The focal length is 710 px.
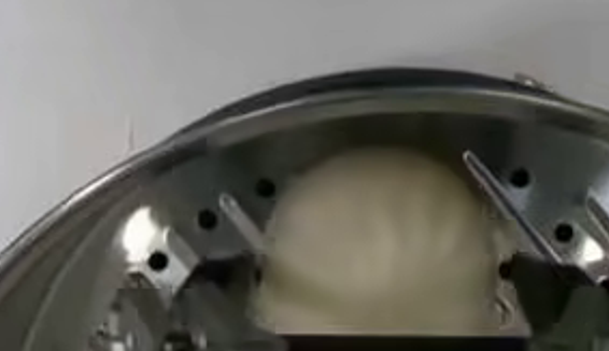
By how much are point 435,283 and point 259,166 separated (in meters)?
0.073

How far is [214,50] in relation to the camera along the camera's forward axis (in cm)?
38.1

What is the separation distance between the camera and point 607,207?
24.2cm

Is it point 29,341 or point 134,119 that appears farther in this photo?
point 134,119

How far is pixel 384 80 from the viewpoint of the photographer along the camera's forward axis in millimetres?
192

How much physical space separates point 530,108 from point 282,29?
230 millimetres

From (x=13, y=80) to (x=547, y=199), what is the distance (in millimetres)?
290

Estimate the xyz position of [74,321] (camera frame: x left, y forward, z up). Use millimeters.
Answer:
(83, 269, -52)

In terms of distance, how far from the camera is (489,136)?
23.5 centimetres

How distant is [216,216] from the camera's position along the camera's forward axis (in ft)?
0.846

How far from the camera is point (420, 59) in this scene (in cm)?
37.7

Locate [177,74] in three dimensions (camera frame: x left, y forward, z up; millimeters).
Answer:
(68, 385, 55)

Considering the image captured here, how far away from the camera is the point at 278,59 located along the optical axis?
15.02 inches

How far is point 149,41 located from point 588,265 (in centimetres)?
25.0

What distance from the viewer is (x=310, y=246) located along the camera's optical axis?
0.241m

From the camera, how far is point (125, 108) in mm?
390

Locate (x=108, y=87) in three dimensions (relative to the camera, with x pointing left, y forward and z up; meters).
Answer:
(0.106, 0.388, 0.049)

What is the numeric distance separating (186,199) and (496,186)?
11.0 cm

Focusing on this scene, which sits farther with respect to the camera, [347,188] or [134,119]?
[134,119]

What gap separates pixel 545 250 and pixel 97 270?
0.161 meters
